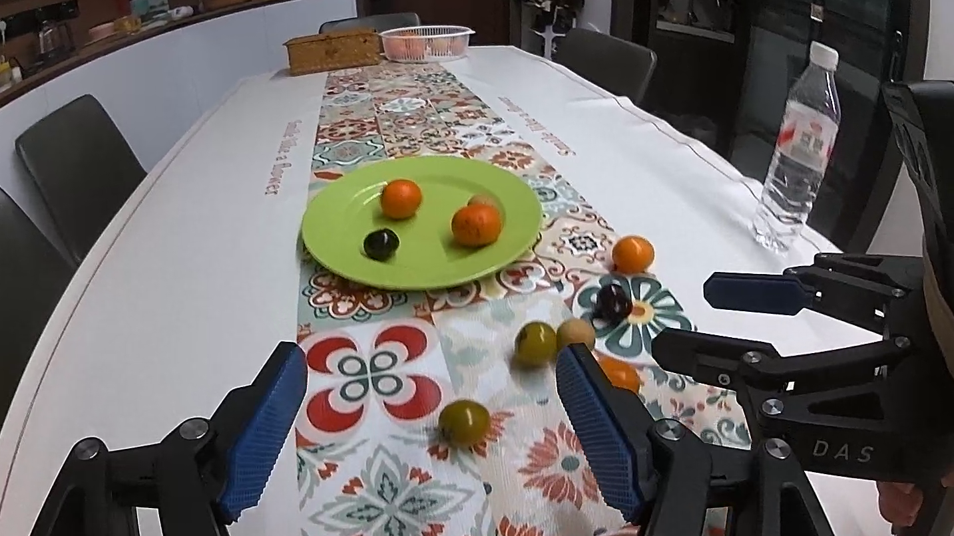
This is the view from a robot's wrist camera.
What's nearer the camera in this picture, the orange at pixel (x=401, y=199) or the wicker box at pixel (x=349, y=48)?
the orange
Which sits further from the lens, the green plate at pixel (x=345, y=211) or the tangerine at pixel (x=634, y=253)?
the green plate
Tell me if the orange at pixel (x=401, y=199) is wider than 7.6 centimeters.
no
